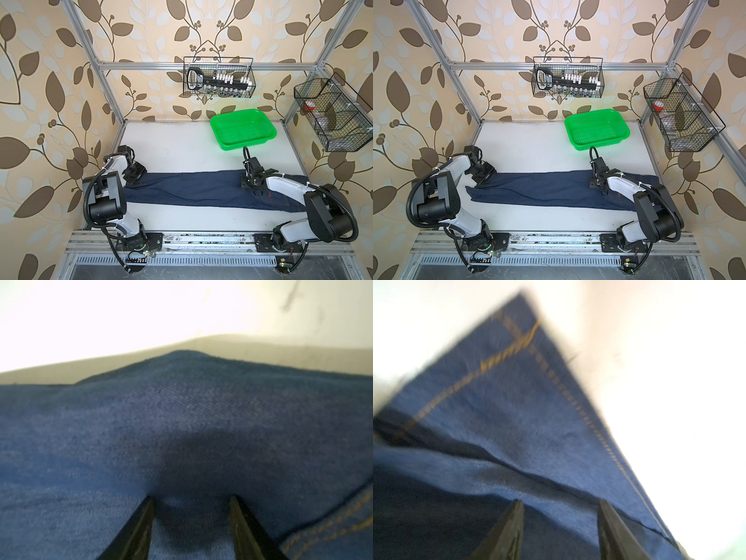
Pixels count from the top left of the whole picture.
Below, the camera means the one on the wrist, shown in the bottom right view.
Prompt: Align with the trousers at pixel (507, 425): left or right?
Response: left

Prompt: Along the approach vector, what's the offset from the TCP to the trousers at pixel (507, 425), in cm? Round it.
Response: 2

